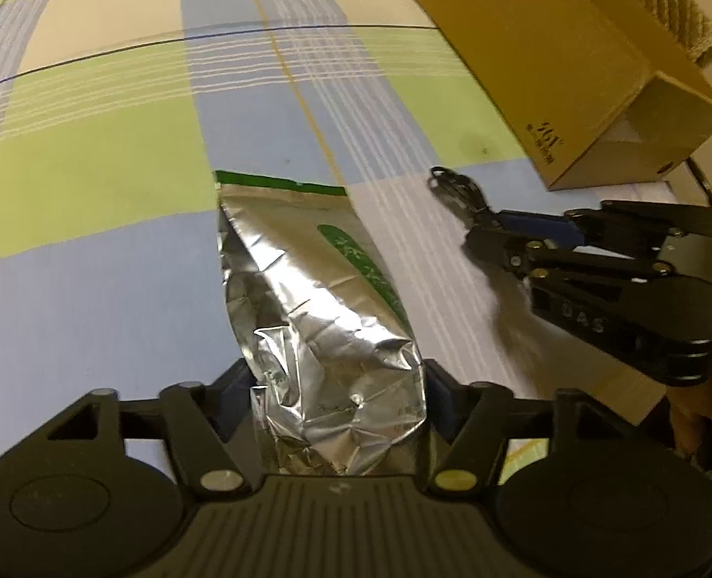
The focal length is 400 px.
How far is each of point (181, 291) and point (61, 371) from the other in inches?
2.88

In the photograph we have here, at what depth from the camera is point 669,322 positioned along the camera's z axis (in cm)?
10.7

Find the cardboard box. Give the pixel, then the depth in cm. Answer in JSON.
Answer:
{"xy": [535, 36], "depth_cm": 23.2}

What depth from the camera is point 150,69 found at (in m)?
0.227

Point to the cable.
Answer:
(455, 186)

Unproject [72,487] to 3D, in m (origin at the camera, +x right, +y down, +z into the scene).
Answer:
(-0.047, 0.034, 0.049)

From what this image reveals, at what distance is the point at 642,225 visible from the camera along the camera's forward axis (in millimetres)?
172

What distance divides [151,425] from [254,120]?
20.2 centimetres

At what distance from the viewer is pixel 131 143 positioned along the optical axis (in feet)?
0.664

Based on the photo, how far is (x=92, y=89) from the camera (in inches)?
8.24

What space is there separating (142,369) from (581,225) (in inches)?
9.08

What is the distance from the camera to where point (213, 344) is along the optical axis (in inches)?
6.88

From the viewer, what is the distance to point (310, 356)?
0.128 meters

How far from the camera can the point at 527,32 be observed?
0.237 metres

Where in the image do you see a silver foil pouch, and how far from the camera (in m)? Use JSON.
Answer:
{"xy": [305, 272], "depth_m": 0.133}

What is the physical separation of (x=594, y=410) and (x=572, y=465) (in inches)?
1.16

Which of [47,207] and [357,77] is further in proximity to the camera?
[357,77]

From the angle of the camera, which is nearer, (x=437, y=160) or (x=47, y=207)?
(x=47, y=207)

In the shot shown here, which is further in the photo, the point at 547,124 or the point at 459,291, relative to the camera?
the point at 547,124

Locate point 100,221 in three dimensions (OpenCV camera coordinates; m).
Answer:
(-0.136, -0.035, 0.180)
